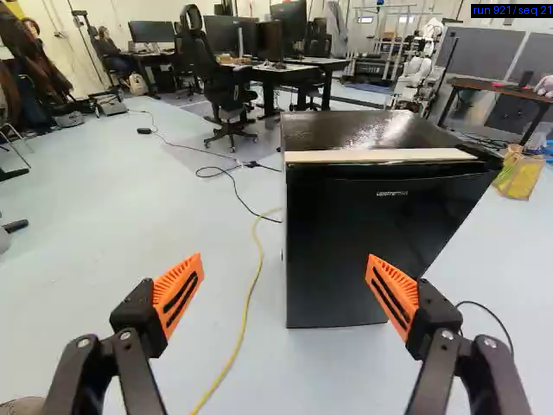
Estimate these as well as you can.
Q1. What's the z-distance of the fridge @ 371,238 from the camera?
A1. 0.539m.

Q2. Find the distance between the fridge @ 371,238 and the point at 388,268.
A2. 0.414m.

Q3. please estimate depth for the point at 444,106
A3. 2.721m.

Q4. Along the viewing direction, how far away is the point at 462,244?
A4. 1.279m.

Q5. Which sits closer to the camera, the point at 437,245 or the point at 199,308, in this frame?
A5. The point at 437,245.

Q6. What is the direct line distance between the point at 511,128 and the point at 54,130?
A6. 6.260m.

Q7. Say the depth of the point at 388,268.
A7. 0.154m.

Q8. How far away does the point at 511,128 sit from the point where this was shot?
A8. 2.343m.

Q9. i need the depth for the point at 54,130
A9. 3.049m.

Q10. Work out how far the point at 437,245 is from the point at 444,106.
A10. 3.154m.

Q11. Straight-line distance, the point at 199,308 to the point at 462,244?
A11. 1.573m.

